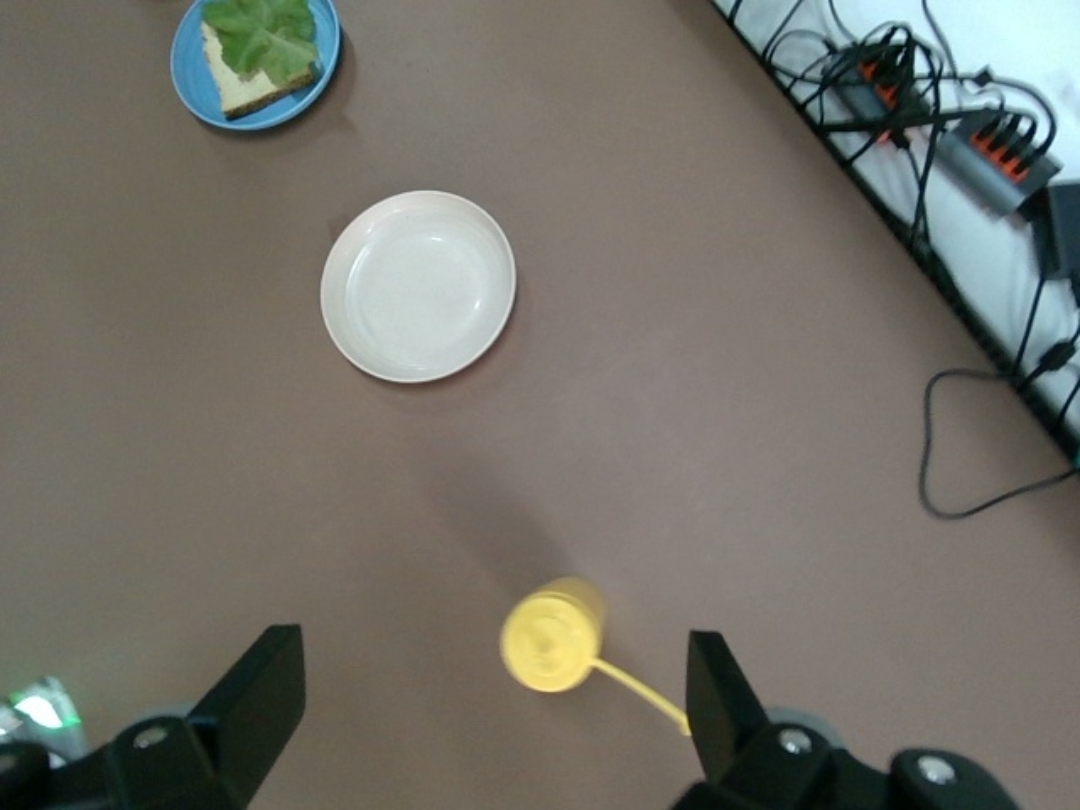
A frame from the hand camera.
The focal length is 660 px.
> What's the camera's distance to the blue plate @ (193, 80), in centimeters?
roughly 73.1 cm
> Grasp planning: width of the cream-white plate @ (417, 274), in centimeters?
roughly 19.9 cm
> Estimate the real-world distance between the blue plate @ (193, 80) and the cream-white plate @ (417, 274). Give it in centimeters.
roughly 36.2 cm
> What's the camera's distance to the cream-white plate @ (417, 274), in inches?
roughly 26.2 in
